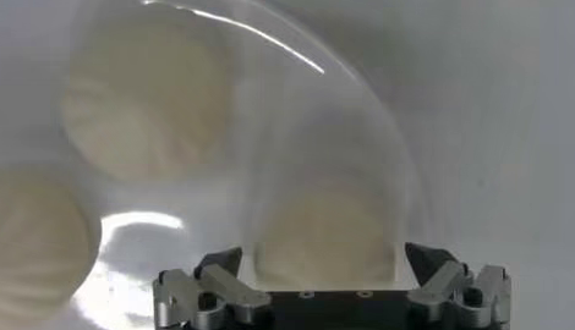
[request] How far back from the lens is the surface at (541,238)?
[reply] 269 mm
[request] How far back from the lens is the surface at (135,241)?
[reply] 222 mm
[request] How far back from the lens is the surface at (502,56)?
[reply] 261 mm
